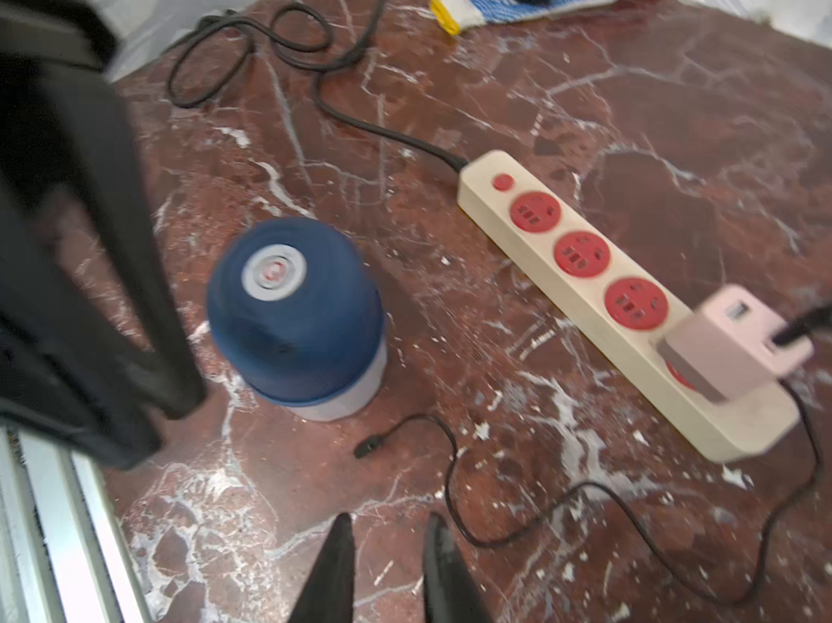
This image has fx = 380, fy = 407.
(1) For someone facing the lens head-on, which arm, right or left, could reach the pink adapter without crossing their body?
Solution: Left.
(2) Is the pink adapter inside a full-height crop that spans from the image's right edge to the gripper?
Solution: Yes.
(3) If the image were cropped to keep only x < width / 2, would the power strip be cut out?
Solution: Yes.
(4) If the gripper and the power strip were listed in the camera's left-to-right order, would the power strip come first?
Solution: No.
